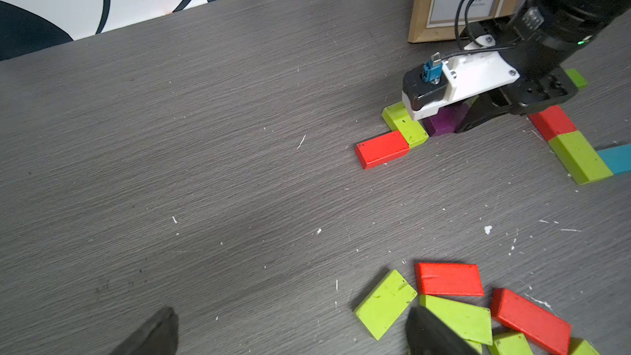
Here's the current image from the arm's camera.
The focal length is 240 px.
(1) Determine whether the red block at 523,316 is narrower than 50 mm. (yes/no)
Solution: yes
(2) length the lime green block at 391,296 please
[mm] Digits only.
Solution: 58
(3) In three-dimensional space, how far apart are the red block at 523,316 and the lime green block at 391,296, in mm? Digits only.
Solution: 120
